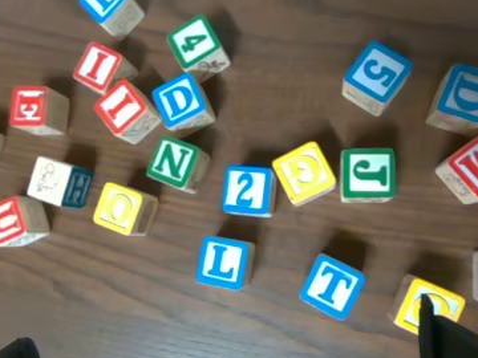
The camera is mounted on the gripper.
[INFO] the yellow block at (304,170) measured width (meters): 0.03
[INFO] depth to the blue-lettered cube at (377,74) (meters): 0.26
